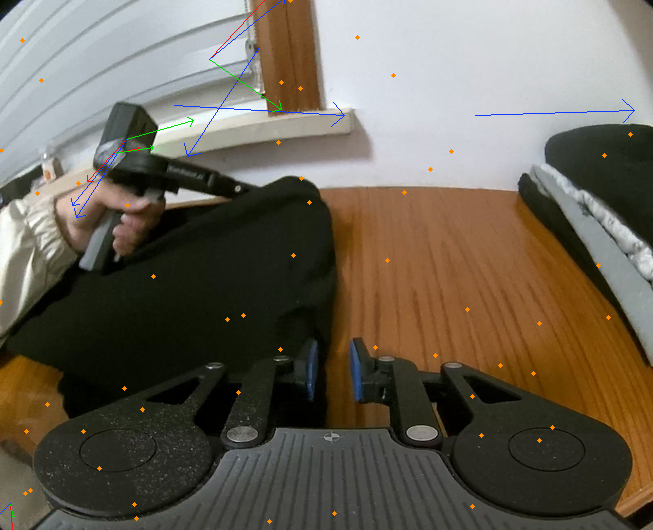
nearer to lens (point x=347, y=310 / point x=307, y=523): point x=307, y=523
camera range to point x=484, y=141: 14 inches
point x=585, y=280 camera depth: 9 inches
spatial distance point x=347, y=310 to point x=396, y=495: 8 inches
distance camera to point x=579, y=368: 6 inches
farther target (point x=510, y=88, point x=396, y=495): point x=510, y=88
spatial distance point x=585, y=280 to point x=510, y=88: 11 inches
